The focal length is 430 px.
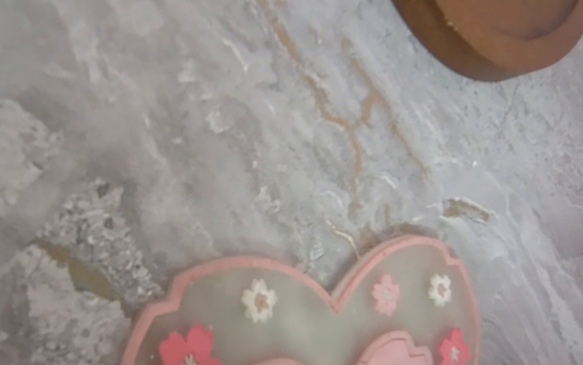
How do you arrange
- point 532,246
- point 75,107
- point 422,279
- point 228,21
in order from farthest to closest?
point 532,246 > point 422,279 > point 228,21 > point 75,107

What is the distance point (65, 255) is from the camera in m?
0.082

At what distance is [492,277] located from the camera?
0.534 feet

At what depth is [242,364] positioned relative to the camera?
10.3 cm

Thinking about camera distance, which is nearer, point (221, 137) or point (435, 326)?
point (221, 137)

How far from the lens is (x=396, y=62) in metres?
0.140

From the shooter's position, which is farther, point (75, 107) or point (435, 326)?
point (435, 326)

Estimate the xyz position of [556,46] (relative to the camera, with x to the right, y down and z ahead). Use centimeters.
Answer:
(8.4, -4.0, 16.7)

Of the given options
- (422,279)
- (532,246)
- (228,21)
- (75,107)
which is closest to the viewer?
(75,107)

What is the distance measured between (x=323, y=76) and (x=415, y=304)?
69mm

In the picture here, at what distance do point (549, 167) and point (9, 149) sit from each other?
184 millimetres

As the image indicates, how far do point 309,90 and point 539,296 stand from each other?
0.404 feet

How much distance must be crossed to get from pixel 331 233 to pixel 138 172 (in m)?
0.055

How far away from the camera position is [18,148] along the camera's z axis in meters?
0.079

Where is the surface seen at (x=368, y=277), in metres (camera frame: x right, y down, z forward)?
(0.021, 0.026, 0.128)

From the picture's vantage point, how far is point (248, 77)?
0.111 m

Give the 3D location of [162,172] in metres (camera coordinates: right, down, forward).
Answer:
(-0.029, -0.002, 0.096)

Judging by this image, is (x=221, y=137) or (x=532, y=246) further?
(x=532, y=246)

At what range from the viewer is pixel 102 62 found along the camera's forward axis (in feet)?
0.297

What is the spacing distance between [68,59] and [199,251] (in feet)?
0.154

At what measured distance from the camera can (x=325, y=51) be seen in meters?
0.125

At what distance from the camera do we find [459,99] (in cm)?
15.6

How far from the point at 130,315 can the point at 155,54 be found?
5.4cm
